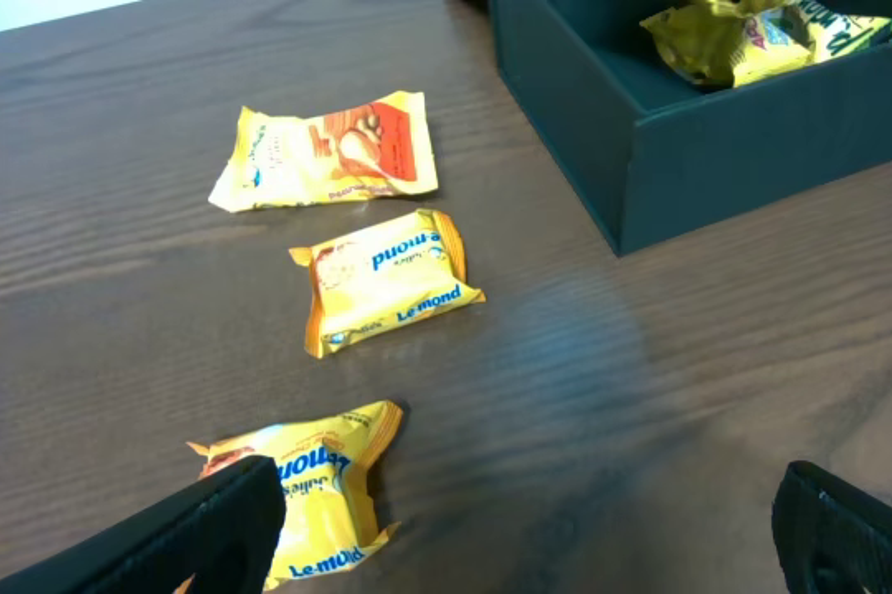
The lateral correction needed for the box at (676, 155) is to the right.
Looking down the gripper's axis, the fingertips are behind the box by 152 millimetres.
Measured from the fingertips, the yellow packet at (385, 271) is 162 millimetres away.
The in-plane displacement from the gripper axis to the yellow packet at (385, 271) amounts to 61 millimetres left and 22 millimetres down.
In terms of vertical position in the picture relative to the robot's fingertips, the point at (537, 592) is further down.
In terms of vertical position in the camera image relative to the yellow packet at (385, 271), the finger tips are further down.
